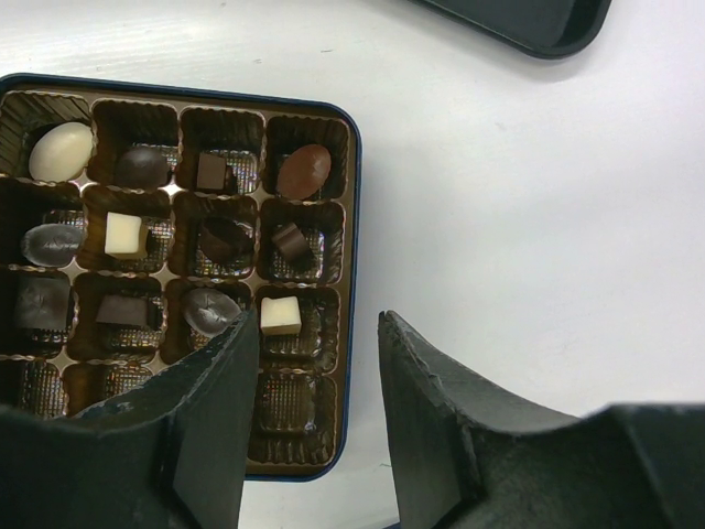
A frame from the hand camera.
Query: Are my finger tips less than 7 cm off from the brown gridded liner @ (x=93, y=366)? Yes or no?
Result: no
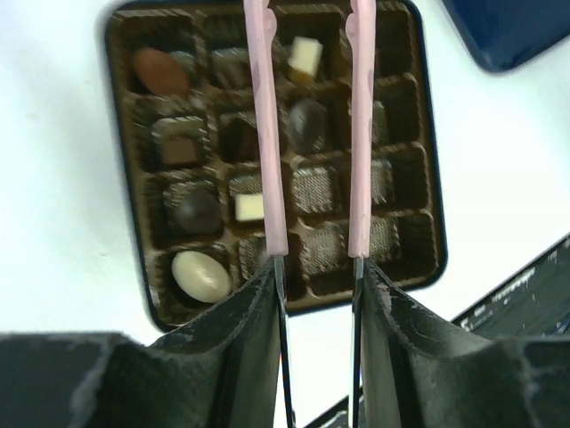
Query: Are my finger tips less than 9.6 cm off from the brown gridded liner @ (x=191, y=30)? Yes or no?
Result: no
